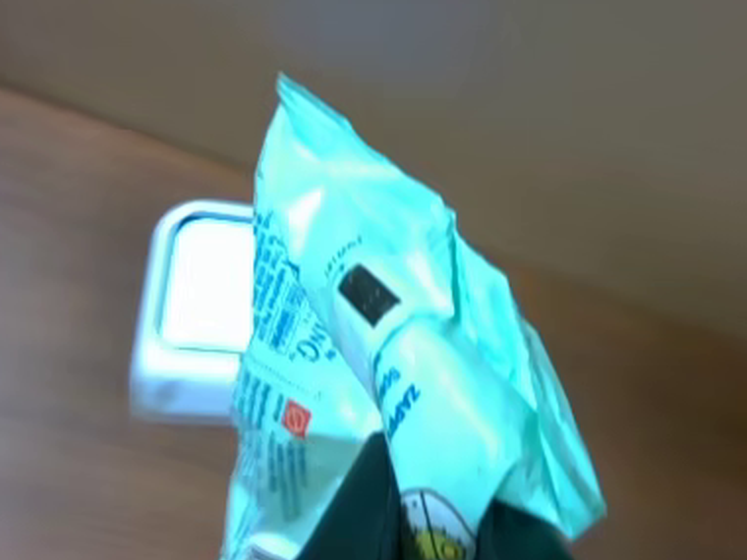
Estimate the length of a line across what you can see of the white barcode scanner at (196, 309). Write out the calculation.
Physical size ≈ 14.5 cm
Endpoints: (178, 422), (214, 200)
Apparent size = √((214 − 178)² + (422 − 200)²) = 225 px
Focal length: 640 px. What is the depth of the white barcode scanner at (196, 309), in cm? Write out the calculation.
Distance from the camera = focal length × physical size ÷ apparent size = 640 × 14.5 ÷ 225 = 41.2 cm
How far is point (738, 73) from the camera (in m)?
0.365
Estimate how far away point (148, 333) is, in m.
0.374
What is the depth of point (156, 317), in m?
0.377
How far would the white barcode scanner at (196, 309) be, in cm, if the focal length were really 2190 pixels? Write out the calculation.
Distance from the camera = focal length × physical size ÷ apparent size = 2190 × 14.5 ÷ 225 = 141.1 cm
